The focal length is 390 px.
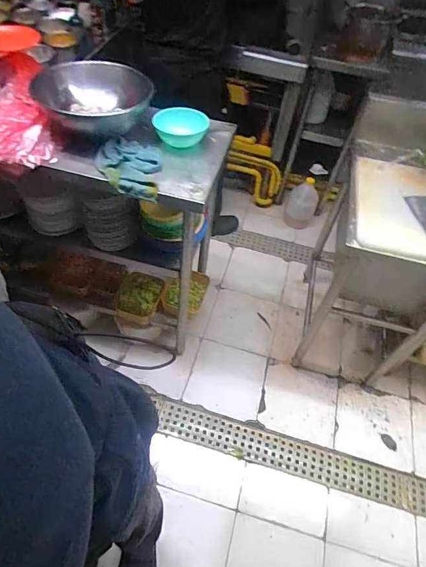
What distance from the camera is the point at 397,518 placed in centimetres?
130.6

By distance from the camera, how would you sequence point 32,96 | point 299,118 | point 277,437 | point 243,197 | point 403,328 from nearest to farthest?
point 32,96 < point 403,328 < point 277,437 < point 299,118 < point 243,197

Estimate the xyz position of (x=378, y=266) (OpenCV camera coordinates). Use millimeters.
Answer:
(465, -47, 1086)

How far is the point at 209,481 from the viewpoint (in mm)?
1326

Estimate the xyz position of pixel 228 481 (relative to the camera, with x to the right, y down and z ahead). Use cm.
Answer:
(5.2, 68.3, 133.0)

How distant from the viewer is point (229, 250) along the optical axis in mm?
1989

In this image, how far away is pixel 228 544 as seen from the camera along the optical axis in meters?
1.214

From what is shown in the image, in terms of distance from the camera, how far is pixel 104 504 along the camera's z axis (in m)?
0.538

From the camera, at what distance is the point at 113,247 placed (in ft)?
4.001

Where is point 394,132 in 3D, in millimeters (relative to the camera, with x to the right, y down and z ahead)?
(600, -500, 1281)

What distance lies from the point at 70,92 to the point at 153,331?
846mm

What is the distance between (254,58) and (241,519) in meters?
1.736

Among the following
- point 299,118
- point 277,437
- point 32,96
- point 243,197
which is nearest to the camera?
point 32,96

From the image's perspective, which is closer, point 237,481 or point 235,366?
point 237,481

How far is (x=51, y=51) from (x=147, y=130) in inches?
18.90

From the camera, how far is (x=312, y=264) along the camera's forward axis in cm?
191.7

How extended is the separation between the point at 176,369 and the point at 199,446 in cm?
30.4

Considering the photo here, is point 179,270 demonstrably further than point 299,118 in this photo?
No

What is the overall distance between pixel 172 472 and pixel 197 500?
0.123 metres

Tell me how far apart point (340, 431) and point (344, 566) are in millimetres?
422

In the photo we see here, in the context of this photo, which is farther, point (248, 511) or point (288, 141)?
point (288, 141)

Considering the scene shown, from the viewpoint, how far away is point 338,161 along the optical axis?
6.203 feet

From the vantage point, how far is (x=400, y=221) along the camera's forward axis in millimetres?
1095
